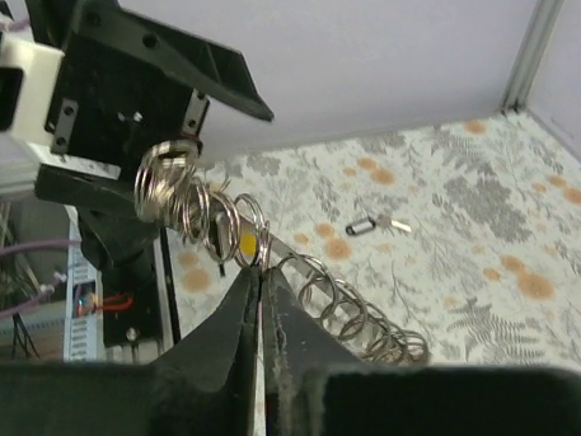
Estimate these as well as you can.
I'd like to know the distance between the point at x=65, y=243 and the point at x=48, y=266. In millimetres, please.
40 millimetres
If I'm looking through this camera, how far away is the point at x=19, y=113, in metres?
0.287 metres
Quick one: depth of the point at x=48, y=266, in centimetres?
67.7 centimetres
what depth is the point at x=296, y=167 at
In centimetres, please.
83.3 centimetres
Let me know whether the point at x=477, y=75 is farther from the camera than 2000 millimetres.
no
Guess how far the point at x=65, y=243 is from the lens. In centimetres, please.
69.7 centimetres
